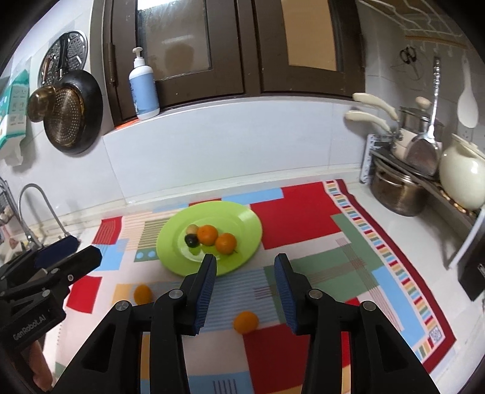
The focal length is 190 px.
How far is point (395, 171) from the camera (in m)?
0.34
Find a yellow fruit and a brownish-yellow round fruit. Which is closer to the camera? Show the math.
Yellow fruit: at (246, 322), depth ≈ 21.2 cm
Brownish-yellow round fruit: at (226, 242), depth ≈ 32.1 cm
Depths: 21.2 < 32.1
Closer to the camera: yellow fruit
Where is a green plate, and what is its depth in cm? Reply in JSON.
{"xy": [233, 218], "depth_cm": 41.5}
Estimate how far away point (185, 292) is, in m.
0.08
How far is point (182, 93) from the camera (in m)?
0.38
